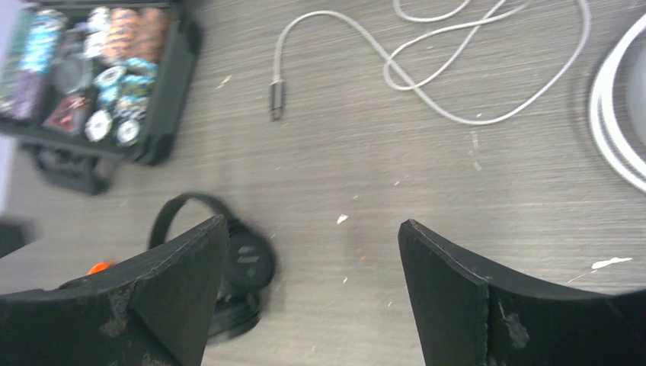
Find the depth of point (388, 44). Around 365 mm.
Find the depth of point (105, 66). Around 436 mm.
Find the depth of point (203, 73). Around 446 mm.
